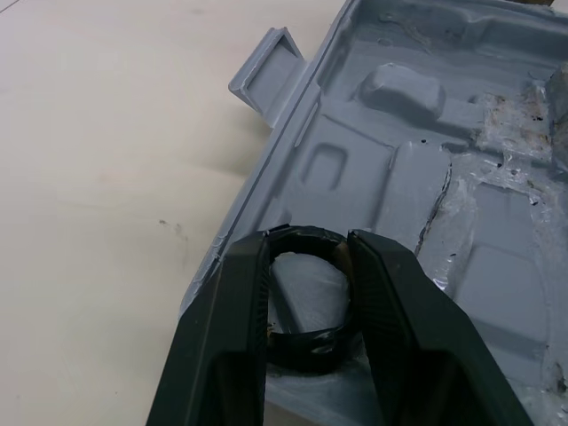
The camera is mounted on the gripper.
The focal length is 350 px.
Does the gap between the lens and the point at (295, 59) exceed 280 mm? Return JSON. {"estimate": false}
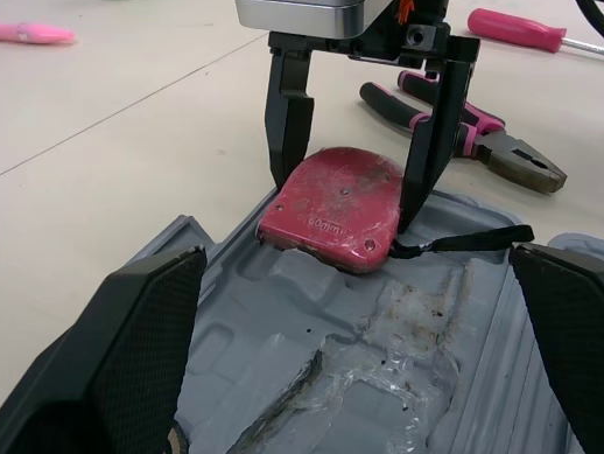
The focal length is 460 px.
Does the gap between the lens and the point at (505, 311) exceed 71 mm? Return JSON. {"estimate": true}
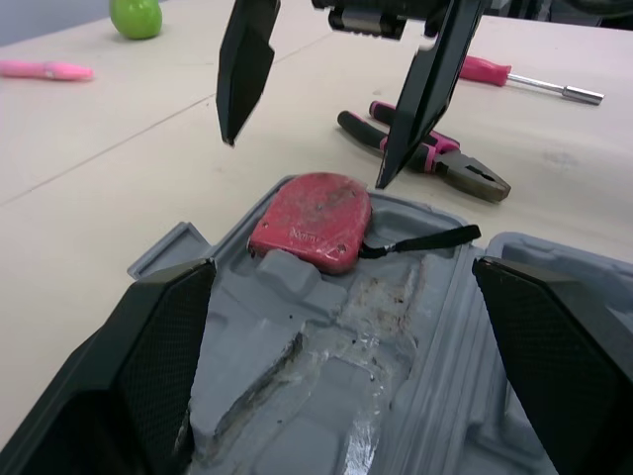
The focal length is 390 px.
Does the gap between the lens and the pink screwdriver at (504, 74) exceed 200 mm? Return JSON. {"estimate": true}
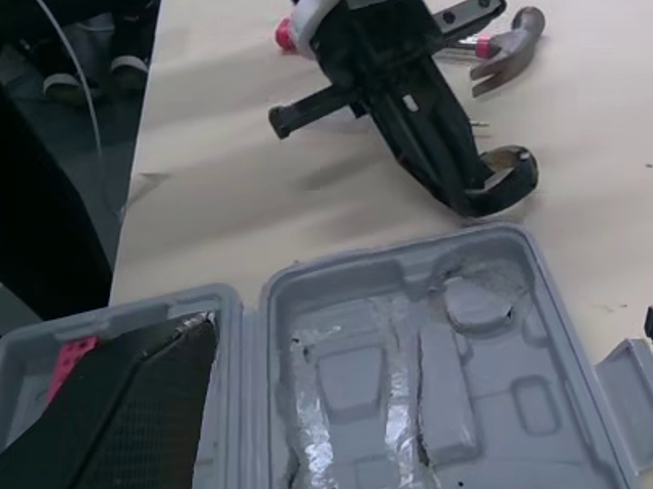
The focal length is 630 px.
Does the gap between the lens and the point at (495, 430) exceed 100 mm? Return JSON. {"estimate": true}
